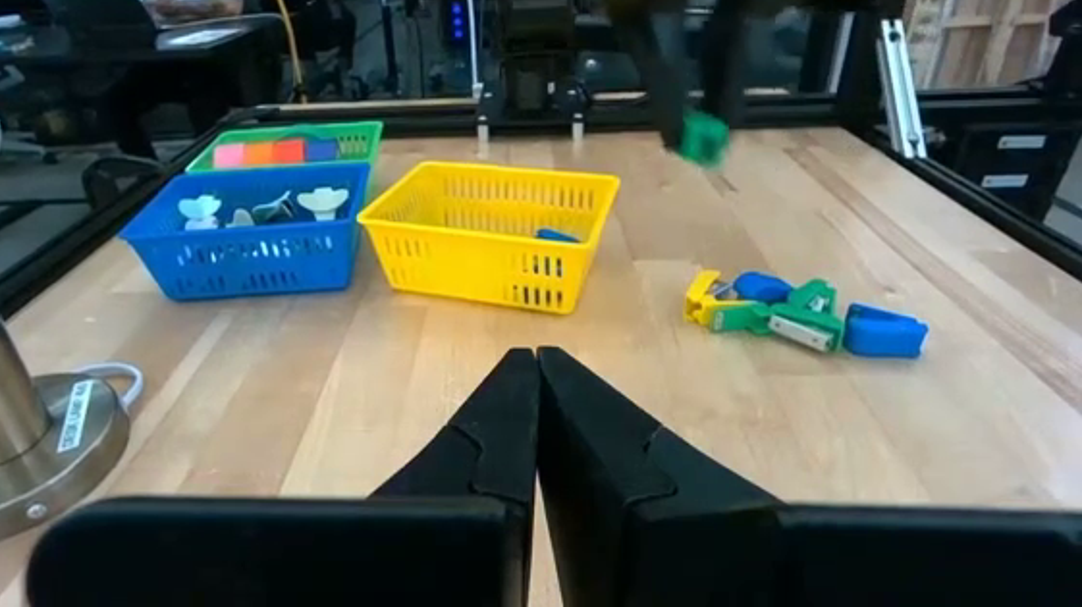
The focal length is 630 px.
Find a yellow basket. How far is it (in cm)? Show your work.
Position in the image: (525, 268)
Edges: (359, 219), (597, 246)
Apparent size = √((597 - 359)² + (246 - 219)²) = 240 px
Physical size ≈ 14.8 cm
Depth = focal length · physical size / apparent size = 630 · 14.8 / 240 = 38.9 cm
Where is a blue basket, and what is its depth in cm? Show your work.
Position in the image: (288, 257)
Edges: (128, 240), (357, 225)
Apparent size = √((357 - 128)² + (240 - 225)²) = 229 px
Physical size ≈ 14.5 cm
Depth = focal length · physical size / apparent size = 630 · 14.5 / 229 = 39.9 cm
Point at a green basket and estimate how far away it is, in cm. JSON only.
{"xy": [357, 135], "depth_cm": 58.7}
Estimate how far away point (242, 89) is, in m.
2.148
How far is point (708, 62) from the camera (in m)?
0.267
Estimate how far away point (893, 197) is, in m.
0.517
